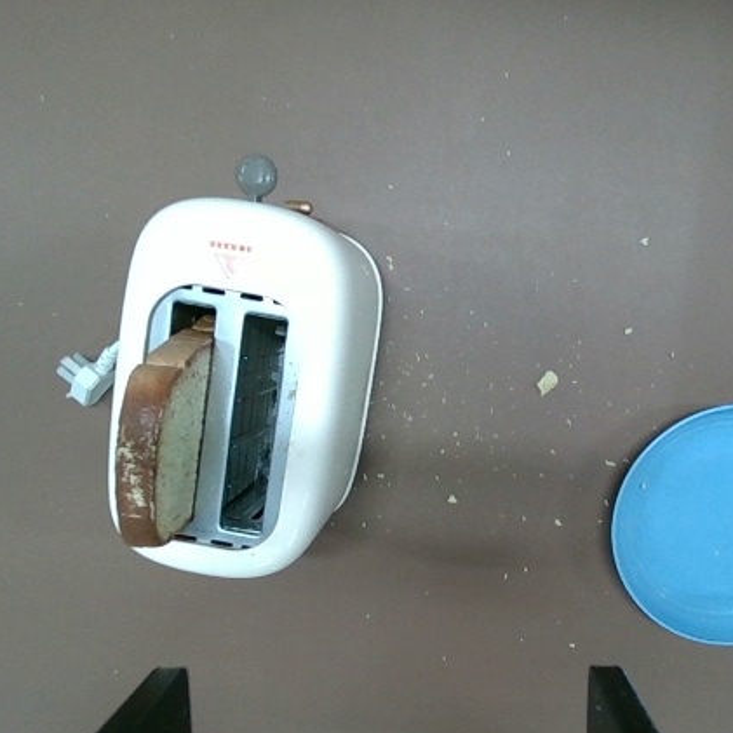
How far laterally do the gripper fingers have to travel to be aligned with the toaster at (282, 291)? left: 7.3 centimeters
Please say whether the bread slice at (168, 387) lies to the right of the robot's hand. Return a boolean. false
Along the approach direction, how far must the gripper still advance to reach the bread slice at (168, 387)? 16.4 centimeters
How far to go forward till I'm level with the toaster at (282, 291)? 21.8 centimeters
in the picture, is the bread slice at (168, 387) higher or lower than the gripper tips higher
